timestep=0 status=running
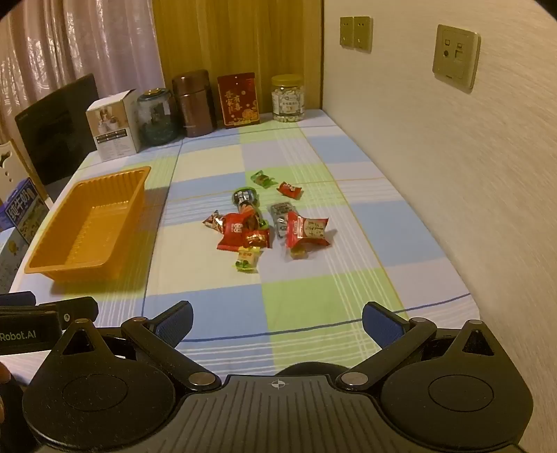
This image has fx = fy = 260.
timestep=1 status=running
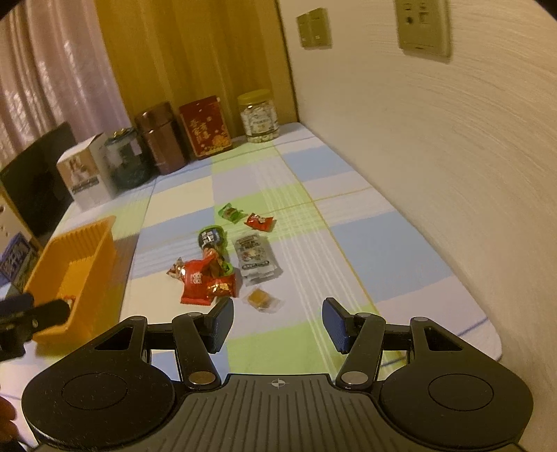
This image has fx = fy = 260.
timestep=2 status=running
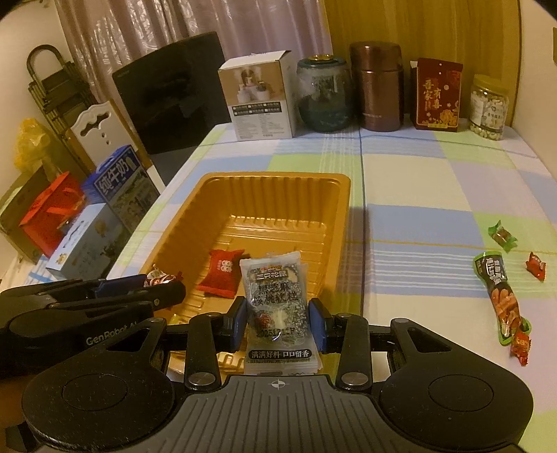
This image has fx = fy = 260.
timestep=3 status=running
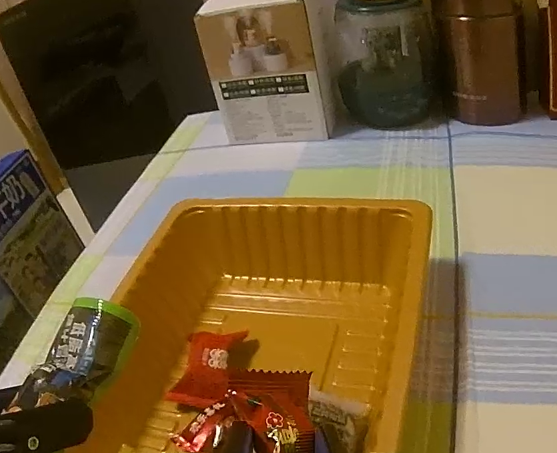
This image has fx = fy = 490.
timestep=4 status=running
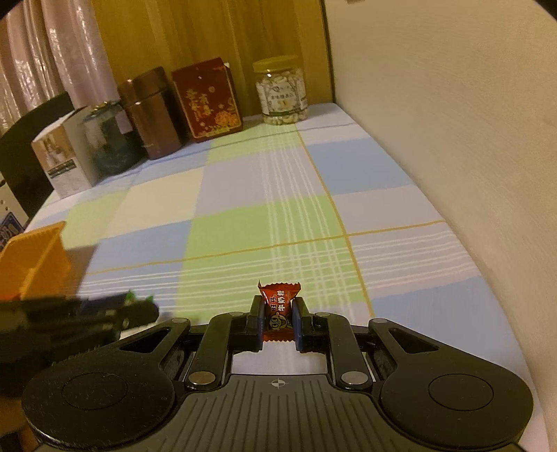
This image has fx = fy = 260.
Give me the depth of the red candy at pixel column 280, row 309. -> 0.134 metres
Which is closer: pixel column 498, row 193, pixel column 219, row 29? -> pixel column 498, row 193
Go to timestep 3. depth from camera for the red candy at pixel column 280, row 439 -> 0.131 metres
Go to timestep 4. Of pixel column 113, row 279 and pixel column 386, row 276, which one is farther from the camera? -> pixel column 113, row 279
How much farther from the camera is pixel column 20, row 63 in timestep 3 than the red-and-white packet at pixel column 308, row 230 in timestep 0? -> 0.493 metres
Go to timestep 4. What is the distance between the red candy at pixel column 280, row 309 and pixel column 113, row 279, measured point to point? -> 0.250 metres
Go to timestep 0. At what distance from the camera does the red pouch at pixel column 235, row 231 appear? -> 0.383 metres
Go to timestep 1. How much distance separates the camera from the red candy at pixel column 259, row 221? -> 0.408 metres
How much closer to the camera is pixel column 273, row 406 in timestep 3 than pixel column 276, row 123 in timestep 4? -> 0.357 metres
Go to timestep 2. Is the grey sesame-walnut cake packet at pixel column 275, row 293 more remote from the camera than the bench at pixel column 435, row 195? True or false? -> false
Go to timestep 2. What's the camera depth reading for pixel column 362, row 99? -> 0.474 metres
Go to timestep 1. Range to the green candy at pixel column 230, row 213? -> 0.449 metres
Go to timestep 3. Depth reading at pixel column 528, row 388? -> 0.279 metres
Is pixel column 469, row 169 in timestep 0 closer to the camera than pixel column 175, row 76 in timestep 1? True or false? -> true
